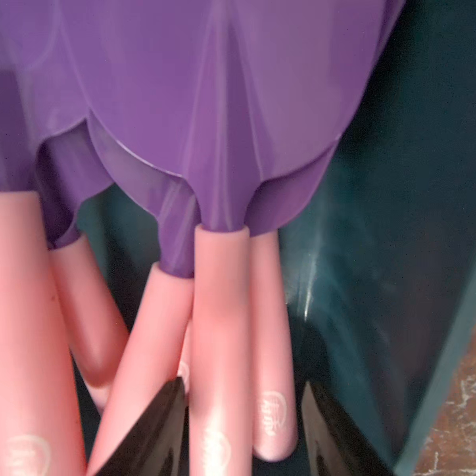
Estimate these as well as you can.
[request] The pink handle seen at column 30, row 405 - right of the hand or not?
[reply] No
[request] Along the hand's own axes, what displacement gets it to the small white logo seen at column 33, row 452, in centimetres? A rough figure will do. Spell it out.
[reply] Seven centimetres to the left, then zero centimetres down, then two centimetres back
